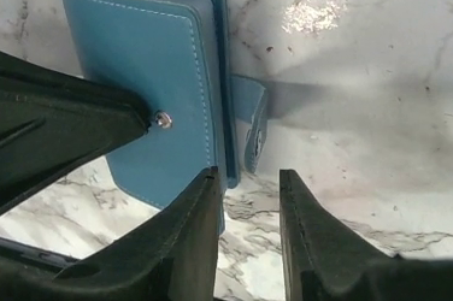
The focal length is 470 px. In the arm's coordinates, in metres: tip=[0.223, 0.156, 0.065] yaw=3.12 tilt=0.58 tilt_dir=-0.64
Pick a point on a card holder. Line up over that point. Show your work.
Card holder: at (149, 30)
Spot straight below the gripper: (316, 104)
Gap right in the image: about -0.052 m
Gap up in the image: about 0.034 m
Image right, in the arm's axes = (cos(yaw), sin(yaw)) = (cos(3.12), sin(3.12)) = (-1.000, 0.022)
Image up, in the arm's axes = (-sin(yaw), cos(yaw)) = (-0.022, -1.000)
Move = gap right * image right + gap up * image up = -0.052 * (-1.000, 0.022) + 0.034 * (-0.022, -1.000) = (0.051, -0.035) m
Goal = tip + move = (0.223, 0.156) + (0.051, -0.035) = (0.274, 0.121) m
Length of the move = sqrt(0.051^2 + (-0.035)^2) = 0.062 m
Lined up before the move (within 0.02 m)? 0.062 >= 0.02, so no
